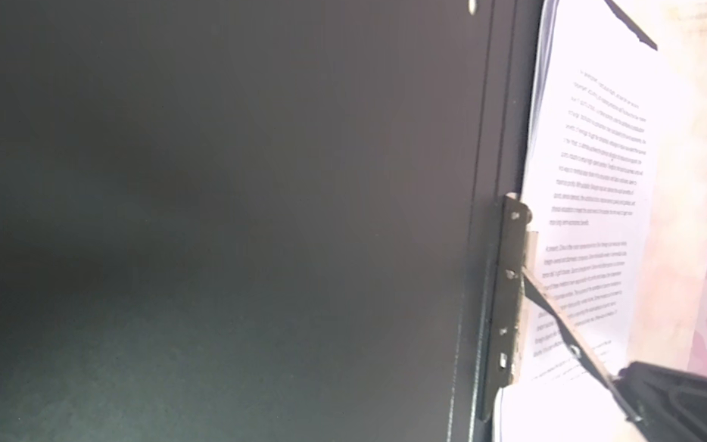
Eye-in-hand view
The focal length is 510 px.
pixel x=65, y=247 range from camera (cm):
8.9
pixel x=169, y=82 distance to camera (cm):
10.4
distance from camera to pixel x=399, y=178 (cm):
17.5
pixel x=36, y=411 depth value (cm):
8.7
